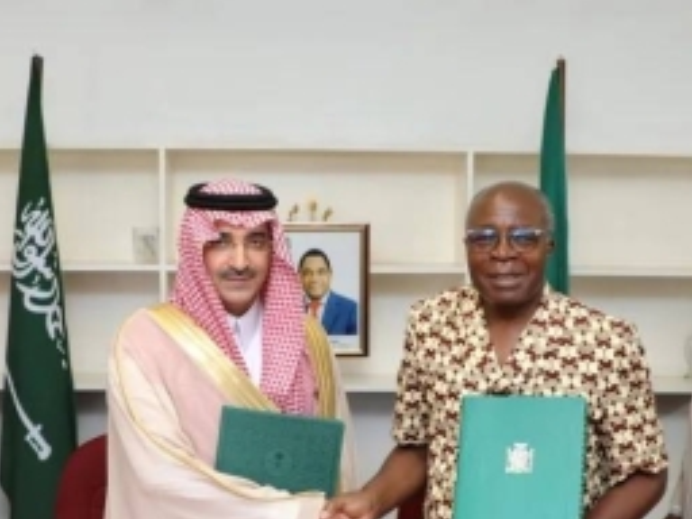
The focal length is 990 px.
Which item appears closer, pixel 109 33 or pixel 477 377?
pixel 477 377

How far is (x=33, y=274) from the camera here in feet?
11.5

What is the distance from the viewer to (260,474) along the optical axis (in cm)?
202

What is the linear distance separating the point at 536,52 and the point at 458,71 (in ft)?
1.03

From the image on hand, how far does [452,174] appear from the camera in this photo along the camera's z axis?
3957 mm

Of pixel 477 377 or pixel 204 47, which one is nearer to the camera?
pixel 477 377

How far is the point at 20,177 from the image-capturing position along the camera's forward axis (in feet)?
11.8

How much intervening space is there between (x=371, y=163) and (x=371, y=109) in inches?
8.1

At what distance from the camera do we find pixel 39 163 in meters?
3.53

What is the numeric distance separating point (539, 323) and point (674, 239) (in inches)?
92.2

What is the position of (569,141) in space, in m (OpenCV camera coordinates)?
(0.88, -0.46, 3.98)

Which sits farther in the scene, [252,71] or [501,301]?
[252,71]

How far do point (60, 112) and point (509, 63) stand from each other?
1736 millimetres

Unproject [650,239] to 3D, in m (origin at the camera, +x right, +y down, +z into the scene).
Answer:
(1.23, -0.08, 4.04)

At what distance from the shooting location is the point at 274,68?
389 centimetres

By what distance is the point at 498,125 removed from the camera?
12.9ft

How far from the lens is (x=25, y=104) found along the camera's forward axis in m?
3.81

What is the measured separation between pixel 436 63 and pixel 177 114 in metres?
1.02

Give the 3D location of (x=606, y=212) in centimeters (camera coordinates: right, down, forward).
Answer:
(105, -18, 403)

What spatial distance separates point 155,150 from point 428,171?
106cm

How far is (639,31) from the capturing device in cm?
397
